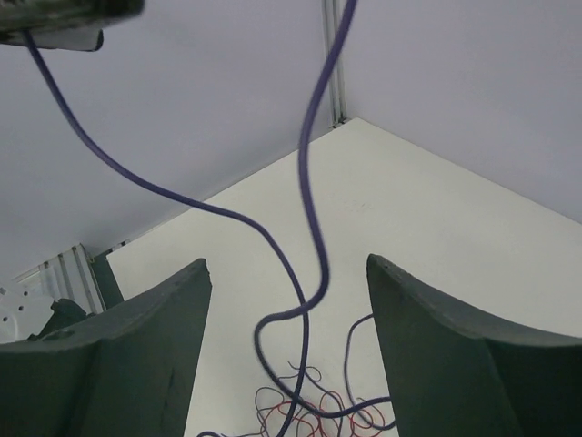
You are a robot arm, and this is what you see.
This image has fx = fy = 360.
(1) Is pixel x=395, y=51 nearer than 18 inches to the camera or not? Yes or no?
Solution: no
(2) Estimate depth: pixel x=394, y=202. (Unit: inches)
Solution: 27.8 inches
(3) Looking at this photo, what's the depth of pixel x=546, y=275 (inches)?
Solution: 21.4 inches
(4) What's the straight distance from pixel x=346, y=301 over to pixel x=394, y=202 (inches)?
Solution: 9.7 inches
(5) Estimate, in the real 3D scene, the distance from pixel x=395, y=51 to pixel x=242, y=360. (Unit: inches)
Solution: 26.2 inches
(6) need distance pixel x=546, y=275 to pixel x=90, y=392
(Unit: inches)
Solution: 25.5 inches
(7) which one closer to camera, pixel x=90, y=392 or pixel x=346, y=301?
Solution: pixel x=90, y=392
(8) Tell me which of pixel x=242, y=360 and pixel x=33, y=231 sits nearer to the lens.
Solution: pixel x=242, y=360
